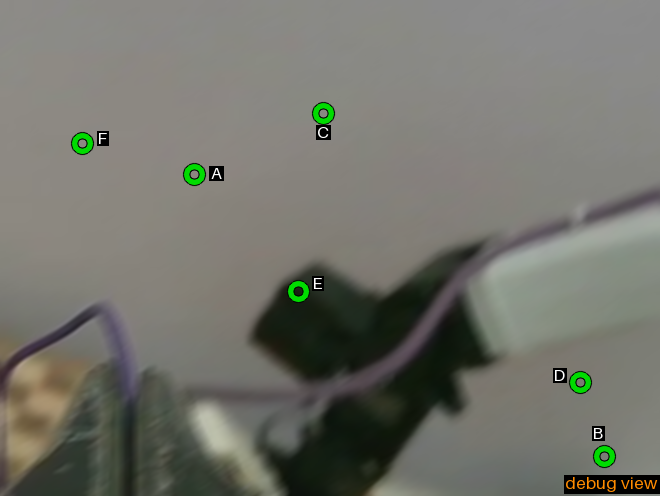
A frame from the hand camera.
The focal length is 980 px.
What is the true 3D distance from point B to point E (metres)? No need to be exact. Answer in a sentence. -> Measured point to point, point B and point E are 0.40 m apart.
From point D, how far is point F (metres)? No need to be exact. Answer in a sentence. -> Between point D and point F, the distance is 0.46 m.
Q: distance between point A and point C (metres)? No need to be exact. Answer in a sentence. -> The distance of point A from point C is about 0.12 m.
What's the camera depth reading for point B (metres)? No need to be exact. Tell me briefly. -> Point B sits 0.88 m from the camera.
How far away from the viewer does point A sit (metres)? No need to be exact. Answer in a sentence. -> The range from the camera to point A is 0.79 m.
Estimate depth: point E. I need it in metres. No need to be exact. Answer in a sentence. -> From where the picture was taken, point E is about 0.60 m away.
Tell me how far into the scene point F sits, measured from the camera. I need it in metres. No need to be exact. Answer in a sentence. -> Seen from the camera, point F lies at a depth of 0.79 m.
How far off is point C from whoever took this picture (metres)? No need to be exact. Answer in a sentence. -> The camera sees point C at a depth of 0.76 m.
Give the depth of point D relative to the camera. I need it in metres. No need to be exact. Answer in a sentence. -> By my estimate, point D is 0.85 m from the camera.
